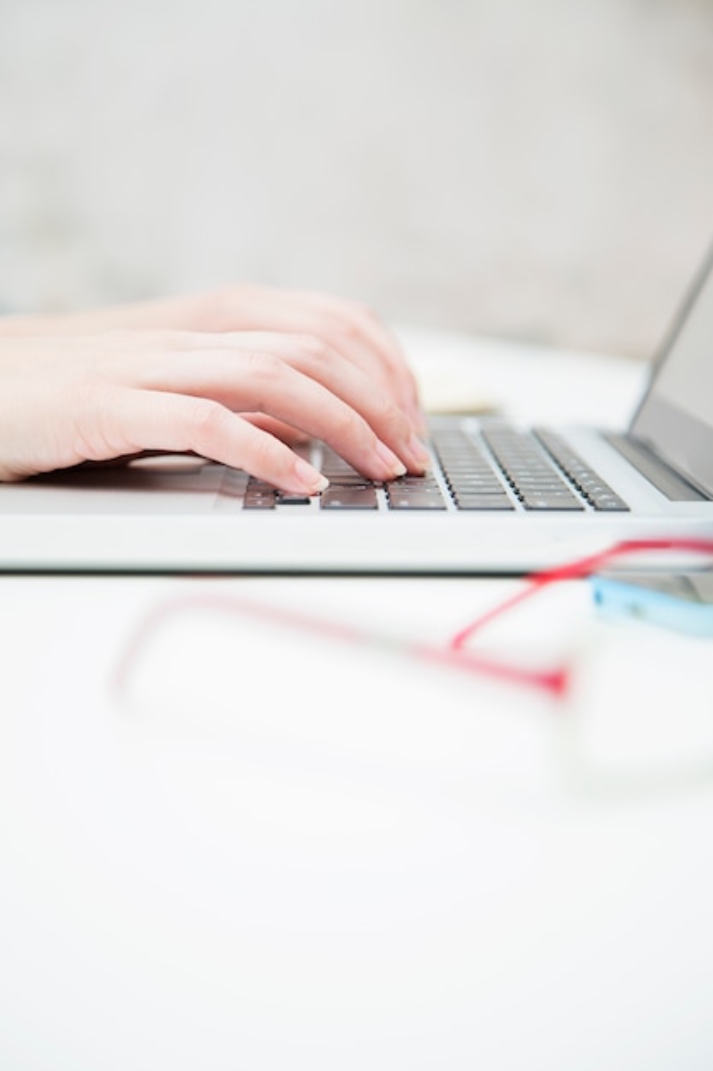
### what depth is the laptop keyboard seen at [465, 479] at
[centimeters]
46.5 centimeters

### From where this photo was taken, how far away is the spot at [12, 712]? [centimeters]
34.4 centimeters

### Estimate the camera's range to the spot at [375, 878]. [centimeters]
30.6 centimeters

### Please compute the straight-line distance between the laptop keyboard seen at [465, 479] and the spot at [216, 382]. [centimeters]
8.3 centimeters

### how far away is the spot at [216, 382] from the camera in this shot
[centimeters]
44.9 centimeters

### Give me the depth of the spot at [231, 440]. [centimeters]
42.9 centimeters

